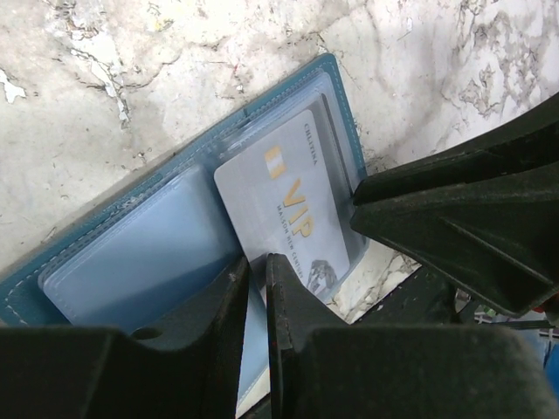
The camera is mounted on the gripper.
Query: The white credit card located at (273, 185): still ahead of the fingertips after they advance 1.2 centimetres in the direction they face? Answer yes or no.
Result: Yes
